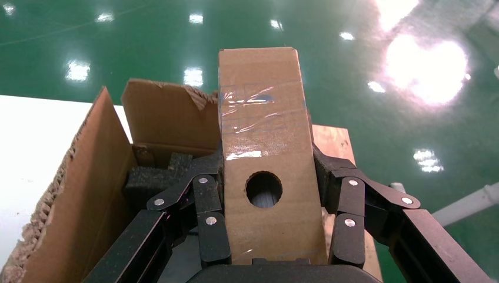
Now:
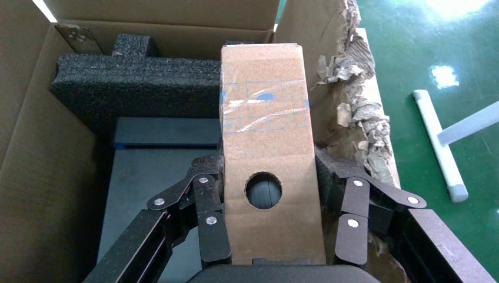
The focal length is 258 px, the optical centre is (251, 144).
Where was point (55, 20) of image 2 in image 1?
[132, 142]
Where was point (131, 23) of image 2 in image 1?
[181, 147]
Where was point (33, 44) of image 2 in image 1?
[121, 162]
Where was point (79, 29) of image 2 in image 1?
[146, 148]
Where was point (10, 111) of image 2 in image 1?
[104, 209]
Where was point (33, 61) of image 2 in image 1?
[119, 173]
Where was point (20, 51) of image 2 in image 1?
[115, 168]
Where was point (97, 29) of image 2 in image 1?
[158, 149]
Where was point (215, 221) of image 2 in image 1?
on the gripper
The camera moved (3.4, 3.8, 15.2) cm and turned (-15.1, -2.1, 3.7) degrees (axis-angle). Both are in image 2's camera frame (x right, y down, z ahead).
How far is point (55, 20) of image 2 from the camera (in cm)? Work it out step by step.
In image 1: (132, 142)
Lens distortion: small
With the camera's turn undone = (132, 142) rotated by (15.1, 2.1, -3.7) degrees = (137, 81)
Parallax in x = 137 - 55 = 82 px
Pixels from centre = 137 - 251 = -114 px
Depth = (focal length * move right - pixels from centre * move ahead) / parallax = (258 * 3.4 - (-114) * 15.2) / 82 = (877.2 - (-1732.8)) / 82 = 2610 / 82 = 31.8 cm
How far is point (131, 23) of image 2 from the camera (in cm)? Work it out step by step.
In image 1: (181, 147)
Lens distortion: small
With the camera's turn undone = (181, 147) rotated by (15.1, 2.1, -3.7) degrees = (187, 82)
Parallax in y = 82 - 23 = 59 px
Pixels from centre = 82 - 144 = -62 px
Depth = (focal length * move down - pixels from centre * move ahead) / parallax = (258 * 3.8 - (-62) * 15.2) / 59 = (980.4 - (-942.4)) / 59 = 1922.8 / 59 = 32.6 cm
